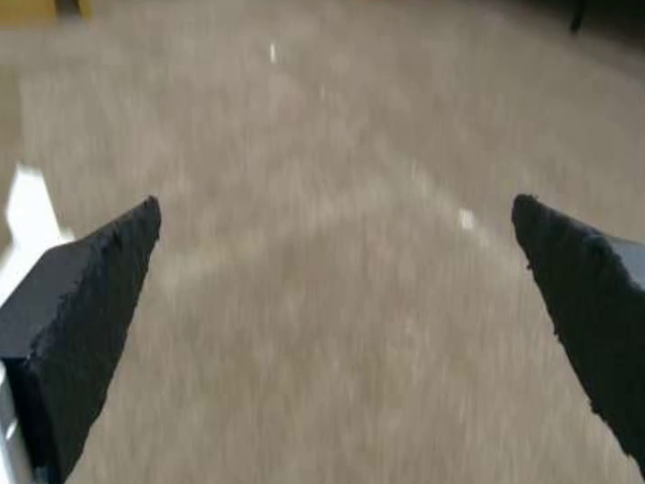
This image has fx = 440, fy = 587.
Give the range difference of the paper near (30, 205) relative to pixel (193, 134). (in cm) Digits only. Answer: -22.7
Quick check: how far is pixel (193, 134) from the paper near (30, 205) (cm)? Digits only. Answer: 28.7
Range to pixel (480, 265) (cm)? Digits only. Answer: 59.6
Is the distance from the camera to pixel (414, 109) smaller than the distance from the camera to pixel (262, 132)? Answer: No
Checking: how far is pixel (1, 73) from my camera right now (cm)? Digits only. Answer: 84.6
